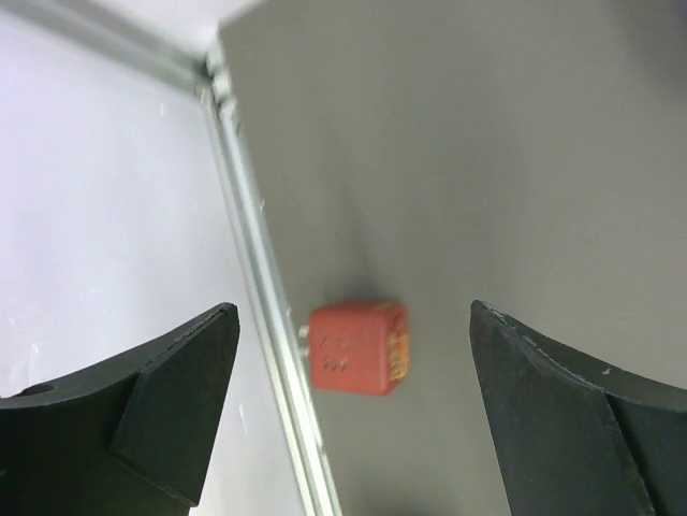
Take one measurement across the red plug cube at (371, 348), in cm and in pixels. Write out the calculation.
Actual span ≈ 7.3 cm
Edge pixels: (309, 348), (408, 348)
Apparent span = 408 - 309 = 99 px
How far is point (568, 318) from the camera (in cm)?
27.8
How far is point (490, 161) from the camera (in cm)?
29.5
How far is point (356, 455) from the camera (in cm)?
34.0
